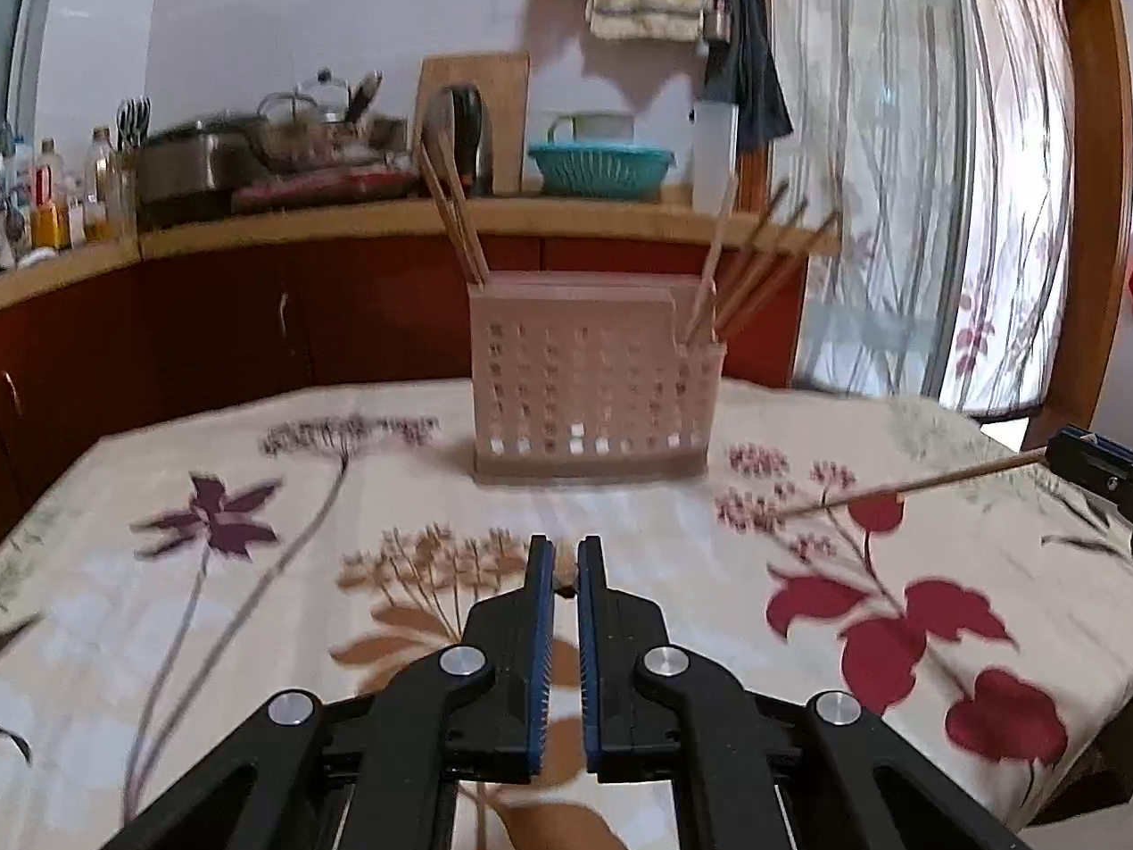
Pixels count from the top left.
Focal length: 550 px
how far is the teal basket seen at (603, 170) from the pink perforated utensil basket seen at (589, 384) in real life
Give it in inches. -> Approx. 27.8 in.
Can the hand, opened 12 in, get around the pink perforated utensil basket seen at (589, 384)? -> Yes.
Which is at a greater distance from the camera, the wooden chopstick seen at (861, 496) or the teal basket seen at (603, 170)? -> The teal basket.
